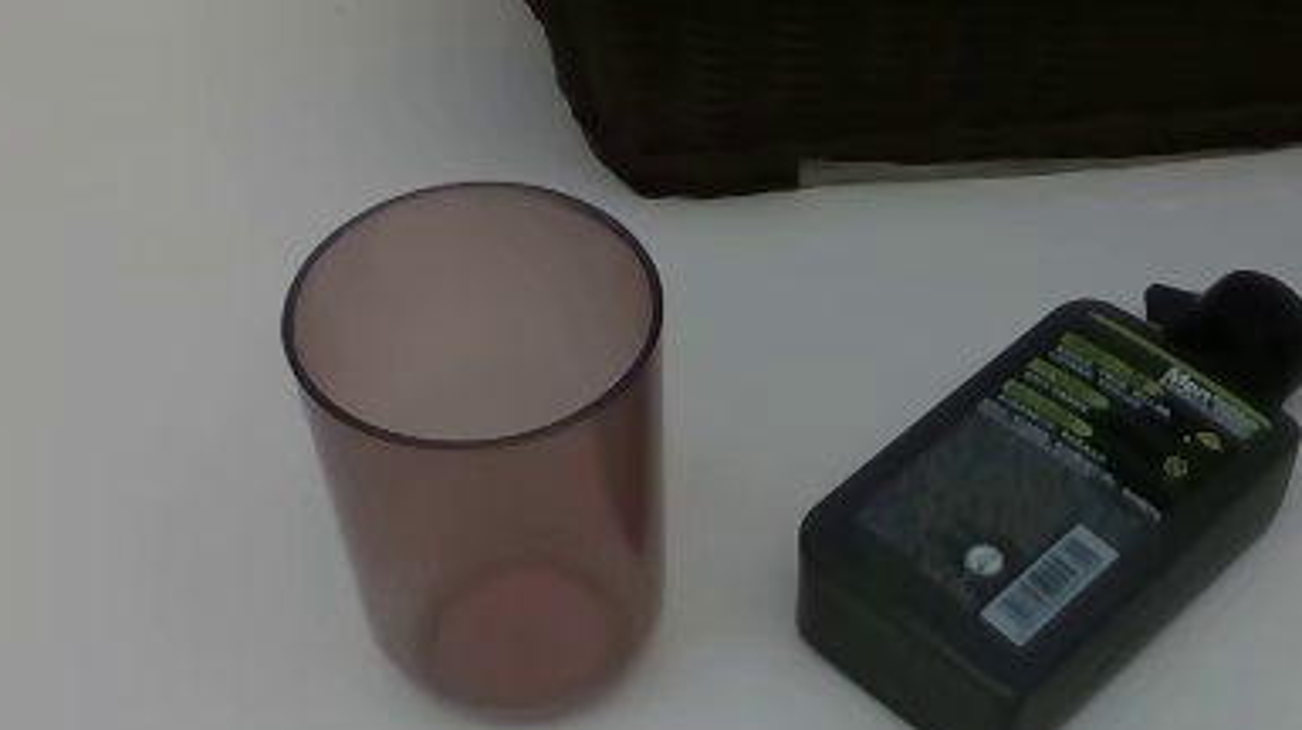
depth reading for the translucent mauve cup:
14.3 in
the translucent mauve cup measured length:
4.3 in
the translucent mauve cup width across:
2.5 in
